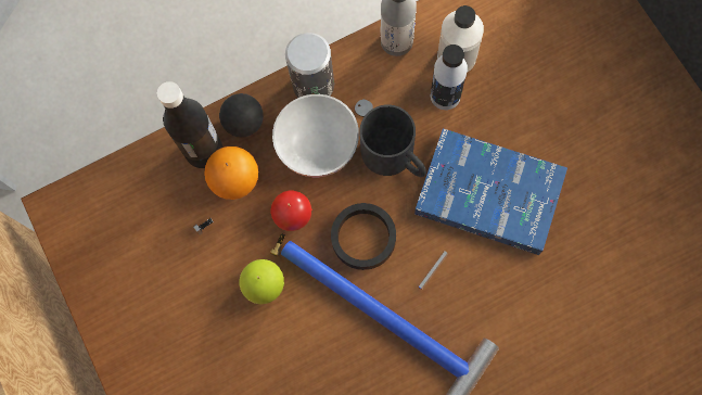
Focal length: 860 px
Measured from the camera, the bottle located at (462,34) is 1.25 m away.
In camera coordinates, the can located at (309,65) has a depth of 1.23 m.
Given the surface at (393,9) and the surface at (63,168), the farther one from the lens is the surface at (63,168).
The surface at (458,89) sits 1.27 m from the camera.
From the lens, the book located at (492,191) is about 1.27 m away.
The camera sees the surface at (255,298) at a depth of 1.22 m.
The depth gap between the surface at (428,271) and the farther surface at (356,17) is 0.94 m.
Going straight from the hammer located at (401,328) to the book located at (492,191) covers 0.24 m.
